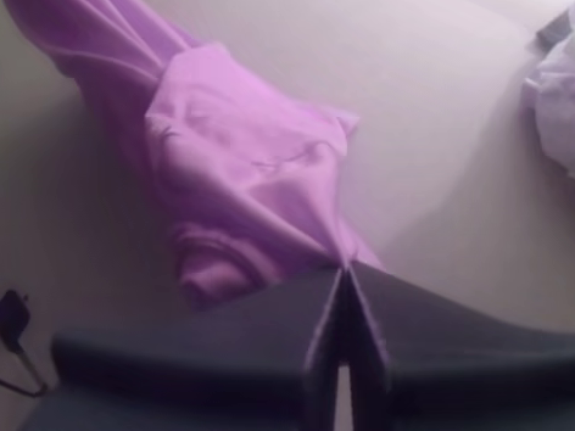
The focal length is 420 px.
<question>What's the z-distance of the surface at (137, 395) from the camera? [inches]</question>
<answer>1.7 in.</answer>
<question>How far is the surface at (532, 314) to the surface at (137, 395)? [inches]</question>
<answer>13.6 in.</answer>
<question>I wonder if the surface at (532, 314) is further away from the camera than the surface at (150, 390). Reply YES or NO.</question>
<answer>YES.</answer>
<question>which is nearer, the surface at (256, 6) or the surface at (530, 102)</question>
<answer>The surface at (530, 102).</answer>
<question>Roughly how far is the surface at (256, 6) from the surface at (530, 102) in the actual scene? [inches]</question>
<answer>13.0 in.</answer>
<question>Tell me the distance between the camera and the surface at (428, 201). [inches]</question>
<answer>13.7 in.</answer>
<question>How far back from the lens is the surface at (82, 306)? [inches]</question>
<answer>14.7 in.</answer>
